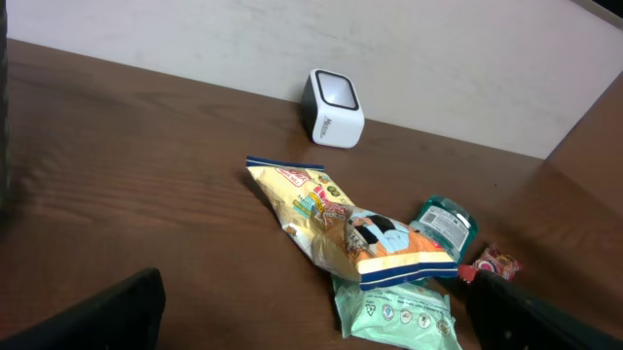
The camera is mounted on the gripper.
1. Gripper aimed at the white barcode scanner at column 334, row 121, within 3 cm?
No.
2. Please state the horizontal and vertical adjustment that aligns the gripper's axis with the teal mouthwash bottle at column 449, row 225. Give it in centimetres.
Right by 16.8 cm, down by 15.5 cm.
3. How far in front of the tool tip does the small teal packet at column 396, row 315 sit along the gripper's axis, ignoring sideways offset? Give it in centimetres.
11.4 cm.
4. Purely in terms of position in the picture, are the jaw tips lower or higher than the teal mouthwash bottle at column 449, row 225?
Lower.
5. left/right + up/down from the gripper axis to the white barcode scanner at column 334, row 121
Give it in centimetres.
Right by 3.1 cm, down by 6.8 cm.
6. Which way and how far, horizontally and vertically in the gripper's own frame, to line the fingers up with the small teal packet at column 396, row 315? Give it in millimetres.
Right by 70 mm, down by 148 mm.
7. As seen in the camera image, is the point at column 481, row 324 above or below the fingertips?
Below.
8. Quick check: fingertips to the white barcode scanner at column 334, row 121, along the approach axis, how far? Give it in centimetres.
40.9 cm.
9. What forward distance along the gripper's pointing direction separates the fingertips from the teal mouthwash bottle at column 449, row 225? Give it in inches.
10.0 in.
